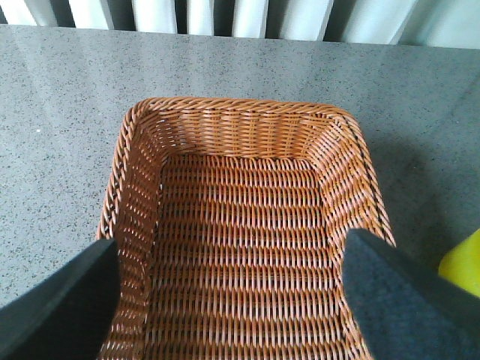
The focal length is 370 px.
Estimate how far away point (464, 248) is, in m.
0.342
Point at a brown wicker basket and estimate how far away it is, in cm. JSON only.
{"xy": [235, 198], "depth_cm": 38.4}
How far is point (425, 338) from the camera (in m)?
0.072
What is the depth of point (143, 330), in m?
0.305
